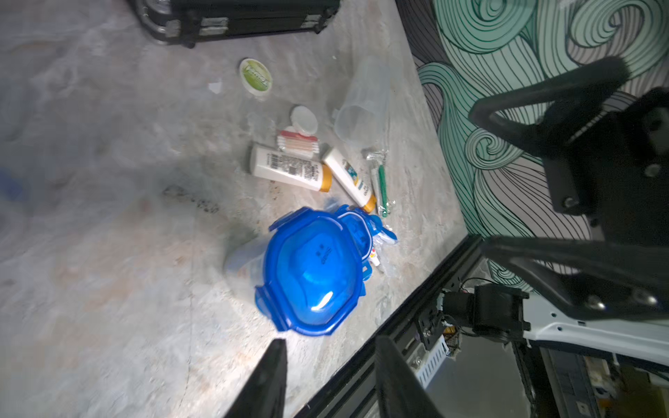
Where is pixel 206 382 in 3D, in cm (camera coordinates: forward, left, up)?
(24.1, 12.7, -16.3)

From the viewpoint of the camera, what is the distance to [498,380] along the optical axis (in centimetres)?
61.5

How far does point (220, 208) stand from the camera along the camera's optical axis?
0.276 metres

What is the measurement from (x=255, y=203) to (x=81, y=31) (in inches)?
8.86

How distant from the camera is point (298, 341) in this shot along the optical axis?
30.7 cm

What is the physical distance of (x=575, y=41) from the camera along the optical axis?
0.483m

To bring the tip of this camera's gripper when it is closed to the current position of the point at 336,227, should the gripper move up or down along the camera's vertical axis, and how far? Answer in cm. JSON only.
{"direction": "up", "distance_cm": 3.9}

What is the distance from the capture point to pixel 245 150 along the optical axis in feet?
1.005

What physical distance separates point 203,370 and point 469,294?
1.525 feet

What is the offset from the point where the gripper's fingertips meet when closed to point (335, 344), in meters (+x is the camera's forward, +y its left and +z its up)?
(0.244, -0.009, -0.127)

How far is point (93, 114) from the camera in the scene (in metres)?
0.223

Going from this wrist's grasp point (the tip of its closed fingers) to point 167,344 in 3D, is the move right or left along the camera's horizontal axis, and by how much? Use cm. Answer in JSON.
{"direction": "left", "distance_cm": 15.7}

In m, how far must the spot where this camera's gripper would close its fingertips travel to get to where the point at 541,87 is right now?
0.190

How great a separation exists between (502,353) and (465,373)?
0.225m

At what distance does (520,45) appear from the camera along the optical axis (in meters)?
0.540

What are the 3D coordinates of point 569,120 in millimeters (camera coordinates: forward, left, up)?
(158, -163, 59)

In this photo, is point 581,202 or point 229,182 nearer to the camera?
point 581,202

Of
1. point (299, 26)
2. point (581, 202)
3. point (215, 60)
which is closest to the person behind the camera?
point (581, 202)

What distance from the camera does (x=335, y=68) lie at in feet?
1.440

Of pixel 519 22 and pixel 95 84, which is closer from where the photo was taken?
pixel 95 84

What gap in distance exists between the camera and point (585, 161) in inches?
6.64

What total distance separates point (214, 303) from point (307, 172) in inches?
7.46

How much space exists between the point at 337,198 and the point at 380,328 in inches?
8.67

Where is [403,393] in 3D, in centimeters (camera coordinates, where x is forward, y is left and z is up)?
(6.4, -2.0, -4.6)

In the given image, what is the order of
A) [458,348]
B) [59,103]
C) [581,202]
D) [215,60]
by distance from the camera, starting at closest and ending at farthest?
[581,202] → [59,103] → [215,60] → [458,348]

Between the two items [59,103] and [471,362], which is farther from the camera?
[471,362]

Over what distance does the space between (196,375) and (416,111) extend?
645mm
